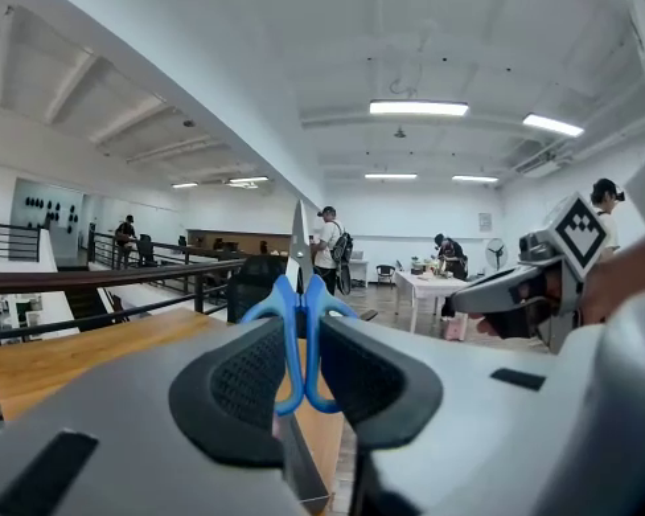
- how far is it point (459,73) to point (147,159)
[a] 13.6 metres
[b] 3.8 metres
[c] 25.8 metres
[d] 7.2 metres
- [d] 7.2 metres
- Looking at this photo, what's the depth of point (204,188)?
[a] 5.5 metres
[b] 24.3 metres
[c] 11.6 metres
[d] 50.9 metres
- [a] 5.5 metres
- So how far away from us is point (459,73) in this picture?
[a] 1.9 metres
[b] 1.1 metres
[c] 5.9 metres
[d] 3.3 metres
- [a] 1.9 metres
- How far would I have to move to get from point (237,113) to point (134,146) in a straight line?
[a] 2.9 metres
[b] 7.2 metres
[c] 11.2 metres
[d] 4.6 metres
- [d] 4.6 metres
- How distant is point (204,188) from point (205,273)?
[a] 12.2 metres
[b] 5.6 metres
[c] 3.8 metres
[d] 8.3 metres
- [b] 5.6 metres
- whats closer to the camera point (205,273) or point (147,159)
[a] point (205,273)
[b] point (147,159)
- [a] point (205,273)
- How far away does point (134,146) sit from the point where this was shot?
[a] 4.9 metres
[b] 3.3 metres
[c] 7.5 metres
[d] 2.1 metres
- [b] 3.3 metres
- Estimate depth: point (319,102).
[a] 2.8 metres
[b] 5.7 metres
[c] 1.4 metres
[d] 0.7 metres
- [a] 2.8 metres
